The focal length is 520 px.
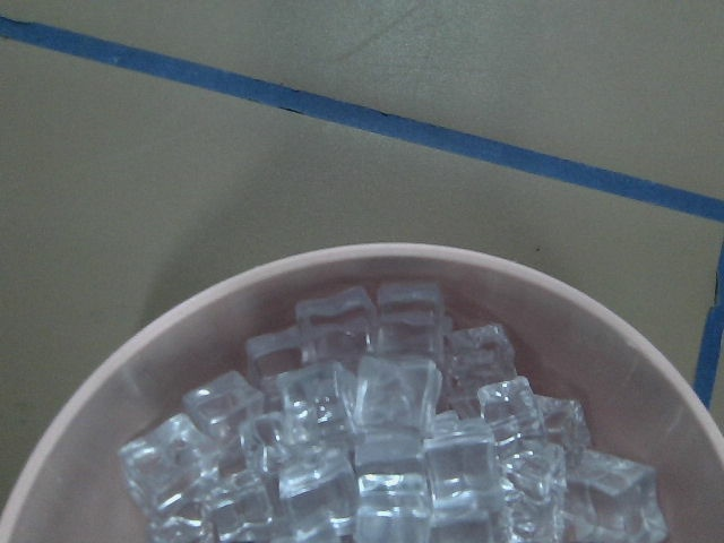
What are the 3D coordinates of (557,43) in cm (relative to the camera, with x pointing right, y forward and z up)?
(8.8, 23.7, 10.3)

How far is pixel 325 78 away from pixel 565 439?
17.4 cm

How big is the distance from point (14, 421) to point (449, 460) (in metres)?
0.180

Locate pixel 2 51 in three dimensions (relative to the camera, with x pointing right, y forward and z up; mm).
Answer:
(-154, 222, 93)

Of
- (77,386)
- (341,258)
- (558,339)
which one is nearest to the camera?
(341,258)

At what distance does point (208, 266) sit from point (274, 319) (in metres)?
0.063

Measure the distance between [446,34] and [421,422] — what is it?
16.9 cm

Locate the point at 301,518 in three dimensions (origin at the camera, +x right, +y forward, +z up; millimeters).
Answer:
(-20, 170, -81)

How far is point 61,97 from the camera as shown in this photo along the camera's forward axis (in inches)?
8.76

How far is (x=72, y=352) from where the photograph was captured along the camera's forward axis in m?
0.220

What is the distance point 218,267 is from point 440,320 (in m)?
0.103

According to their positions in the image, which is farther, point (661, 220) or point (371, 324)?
point (661, 220)

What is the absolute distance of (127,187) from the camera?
0.223 meters

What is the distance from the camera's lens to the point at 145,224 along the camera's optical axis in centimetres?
22.3

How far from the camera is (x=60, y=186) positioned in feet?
0.727

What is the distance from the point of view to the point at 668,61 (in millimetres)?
240

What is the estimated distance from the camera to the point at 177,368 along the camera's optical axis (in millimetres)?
160

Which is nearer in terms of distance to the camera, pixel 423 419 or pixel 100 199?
pixel 423 419

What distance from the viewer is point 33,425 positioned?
8.58 inches

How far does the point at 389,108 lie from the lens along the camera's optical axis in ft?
0.759

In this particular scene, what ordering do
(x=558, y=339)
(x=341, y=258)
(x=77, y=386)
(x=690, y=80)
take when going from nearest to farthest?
(x=341, y=258)
(x=558, y=339)
(x=77, y=386)
(x=690, y=80)

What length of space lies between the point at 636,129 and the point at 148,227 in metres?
0.222

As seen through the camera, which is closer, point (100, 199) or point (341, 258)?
point (341, 258)
